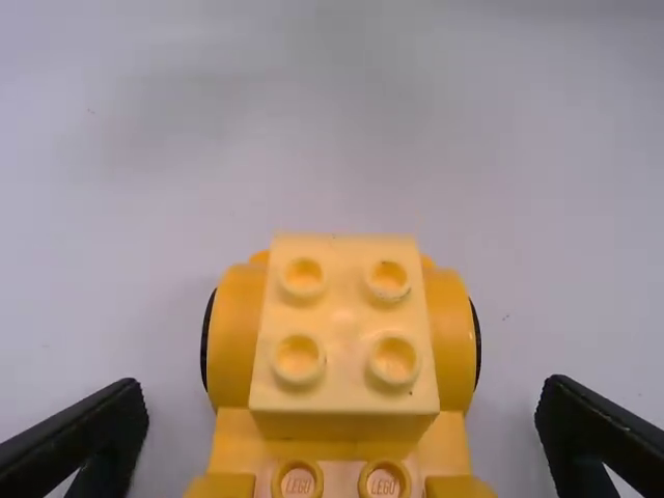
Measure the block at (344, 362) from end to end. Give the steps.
Actual size ~ 4.0 cm
Endpoints: (343, 439), (347, 236)
Size in the image = sqrt((347 - 343)**2 + (439 - 236)**2) = 203 px
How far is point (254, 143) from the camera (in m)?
0.165
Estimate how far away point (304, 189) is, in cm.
15.0
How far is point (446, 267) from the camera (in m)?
0.132
